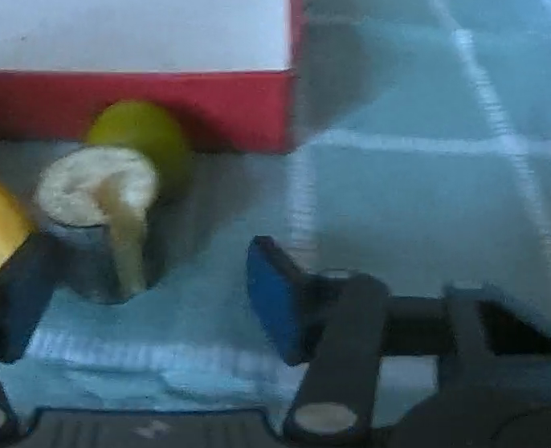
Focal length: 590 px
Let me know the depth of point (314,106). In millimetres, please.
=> Around 255 millimetres.
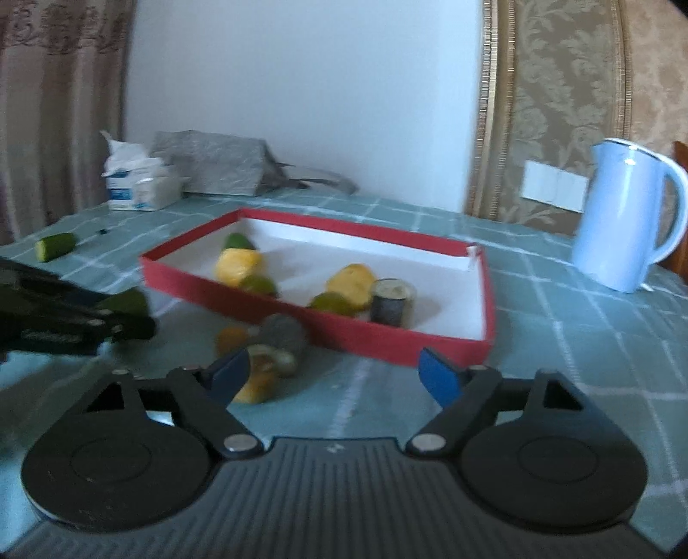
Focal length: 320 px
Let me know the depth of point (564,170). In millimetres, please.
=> Around 585 millimetres.
